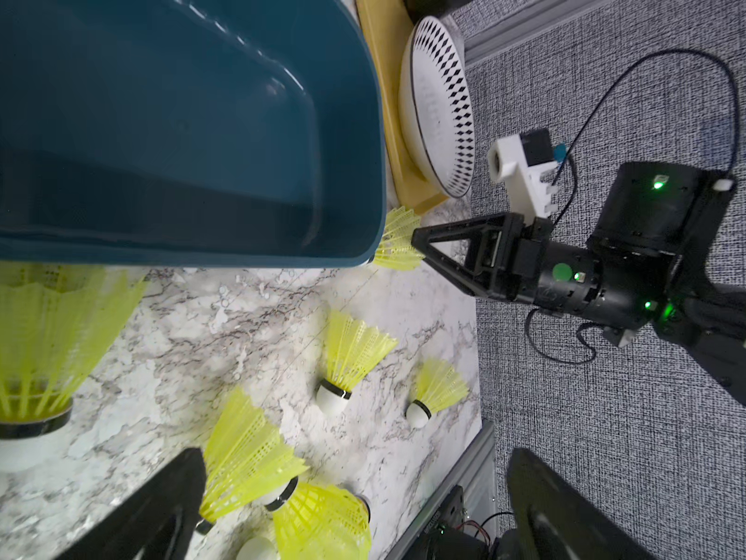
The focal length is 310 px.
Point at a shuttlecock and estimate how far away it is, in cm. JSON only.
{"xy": [441, 388], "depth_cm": 36.9}
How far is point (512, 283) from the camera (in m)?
0.25
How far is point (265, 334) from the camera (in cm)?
22.5
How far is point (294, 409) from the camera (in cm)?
24.5
